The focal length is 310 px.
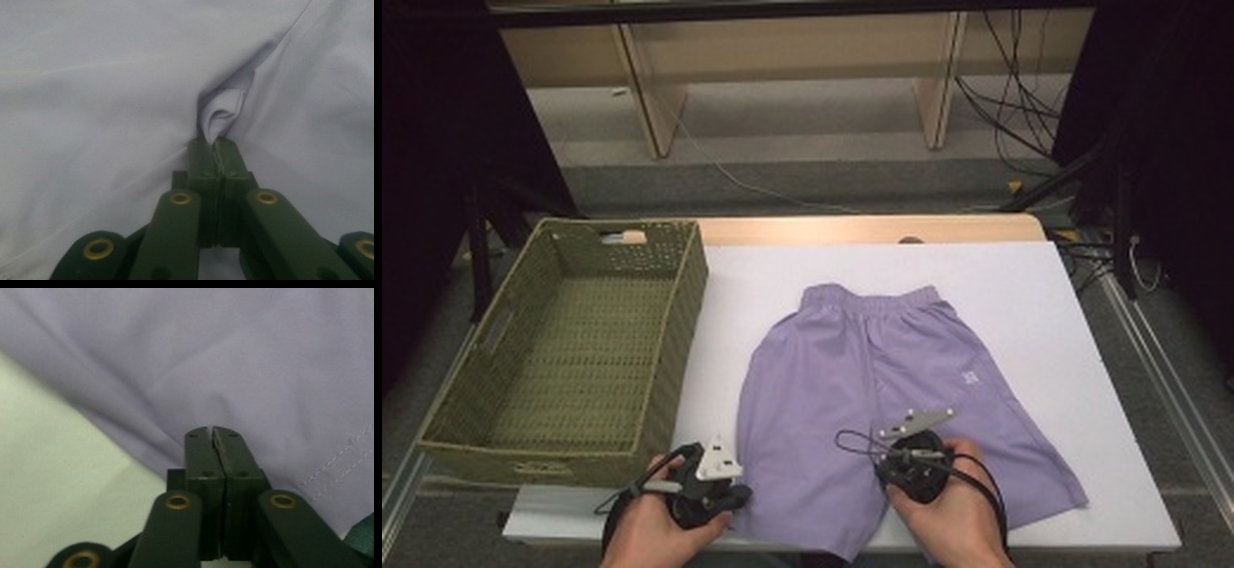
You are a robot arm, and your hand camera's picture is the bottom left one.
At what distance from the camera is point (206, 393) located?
0.341ft

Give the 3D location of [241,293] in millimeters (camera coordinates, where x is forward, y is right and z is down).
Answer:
(118, 21, -52)

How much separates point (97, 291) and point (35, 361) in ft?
0.13

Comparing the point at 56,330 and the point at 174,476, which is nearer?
the point at 174,476

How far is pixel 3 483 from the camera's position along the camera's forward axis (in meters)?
0.11

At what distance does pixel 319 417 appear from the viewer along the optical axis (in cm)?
10.5

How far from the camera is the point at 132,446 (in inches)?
4.48

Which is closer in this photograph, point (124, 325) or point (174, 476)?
point (174, 476)

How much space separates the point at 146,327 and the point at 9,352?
0.195 ft

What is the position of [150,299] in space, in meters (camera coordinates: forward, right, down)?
(0.121, -0.014, -0.051)

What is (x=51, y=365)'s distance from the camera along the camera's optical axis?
122 mm

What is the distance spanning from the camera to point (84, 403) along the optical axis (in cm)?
11.8

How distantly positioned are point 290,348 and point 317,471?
0.05 metres

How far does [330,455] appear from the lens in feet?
0.33

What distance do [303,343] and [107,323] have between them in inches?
3.11

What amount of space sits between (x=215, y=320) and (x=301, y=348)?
34 mm

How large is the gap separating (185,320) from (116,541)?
0.274ft

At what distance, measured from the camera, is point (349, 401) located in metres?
0.11

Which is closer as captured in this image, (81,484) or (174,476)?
(174,476)

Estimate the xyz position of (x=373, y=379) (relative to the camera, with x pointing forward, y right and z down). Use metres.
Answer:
(0.112, 0.069, -0.018)

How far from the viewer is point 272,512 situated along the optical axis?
0.07 m
